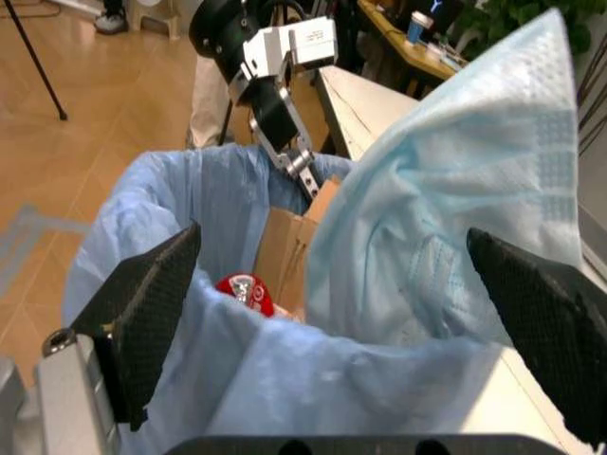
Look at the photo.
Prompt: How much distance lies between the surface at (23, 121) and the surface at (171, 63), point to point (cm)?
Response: Best guess: 106cm.

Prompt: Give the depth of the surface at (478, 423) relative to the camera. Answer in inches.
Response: Estimated at 12in.

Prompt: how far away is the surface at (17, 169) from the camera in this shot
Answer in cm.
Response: Estimated at 125cm.

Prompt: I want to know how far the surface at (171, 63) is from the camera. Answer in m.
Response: Around 2.27m.

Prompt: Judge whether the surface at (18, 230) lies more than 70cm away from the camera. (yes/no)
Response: yes

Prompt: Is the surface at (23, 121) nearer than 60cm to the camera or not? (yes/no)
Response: no

